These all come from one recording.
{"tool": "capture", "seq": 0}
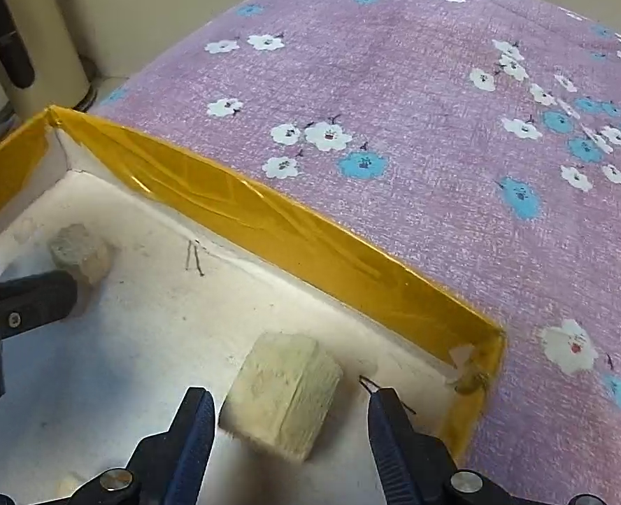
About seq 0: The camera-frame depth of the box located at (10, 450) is 12.4 centimeters.
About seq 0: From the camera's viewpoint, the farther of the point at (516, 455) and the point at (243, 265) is the point at (243, 265).
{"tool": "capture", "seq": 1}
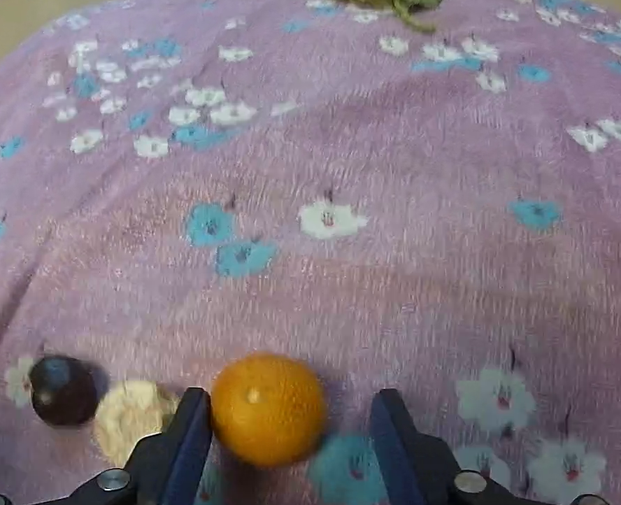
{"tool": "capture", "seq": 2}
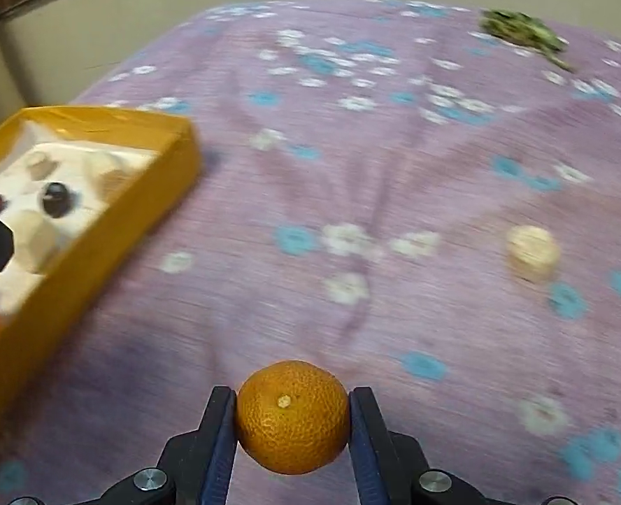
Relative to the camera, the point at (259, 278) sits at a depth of 22.1 centimeters.
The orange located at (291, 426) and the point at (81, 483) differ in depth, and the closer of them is the orange located at (291, 426).
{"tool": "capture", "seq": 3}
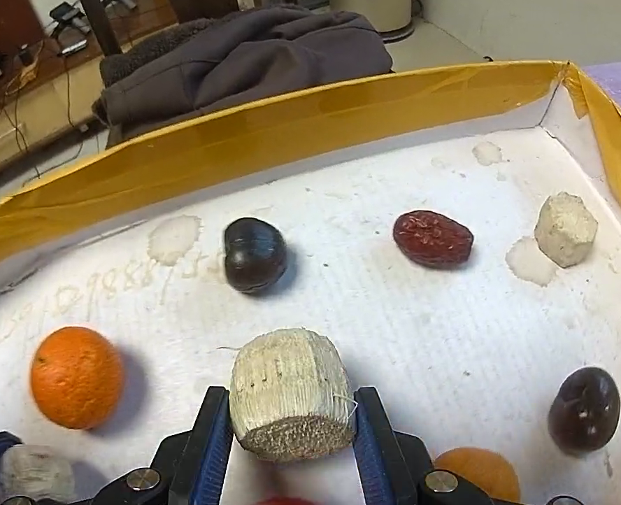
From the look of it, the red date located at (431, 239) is 14.7 centimeters from the camera.
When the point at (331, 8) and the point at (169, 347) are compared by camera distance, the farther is the point at (331, 8).
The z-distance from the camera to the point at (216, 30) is 61.3 centimeters.
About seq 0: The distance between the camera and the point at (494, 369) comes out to 10.9 centimeters.
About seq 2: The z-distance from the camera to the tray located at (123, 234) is 23.4 centimeters.
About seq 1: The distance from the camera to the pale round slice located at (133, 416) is 11.3 centimeters.
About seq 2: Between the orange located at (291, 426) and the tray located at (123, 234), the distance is 18.0 centimeters.
